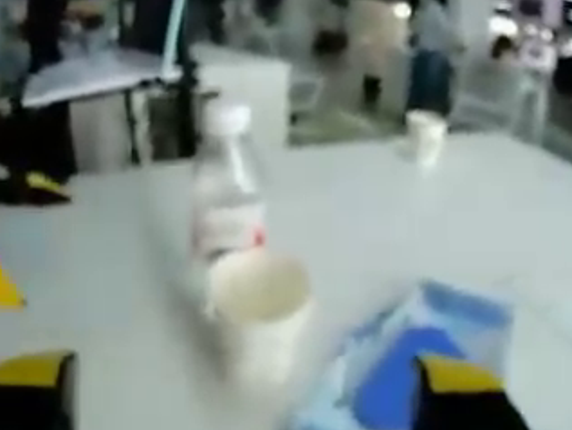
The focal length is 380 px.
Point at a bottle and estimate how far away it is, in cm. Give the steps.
Pixel: (228, 183)
Edges: (229, 102), (229, 250)
Size in pixels = 250 − 102 = 148 px
True size ≈ 10.3 cm
Depth = focal length × true size ÷ size in pixels = 380 × 10.3 ÷ 148 = 26.4 cm
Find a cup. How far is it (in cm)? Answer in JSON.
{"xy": [260, 300], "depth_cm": 27.0}
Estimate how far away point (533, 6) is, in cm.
223.2
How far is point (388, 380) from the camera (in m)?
0.23
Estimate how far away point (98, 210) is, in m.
0.49
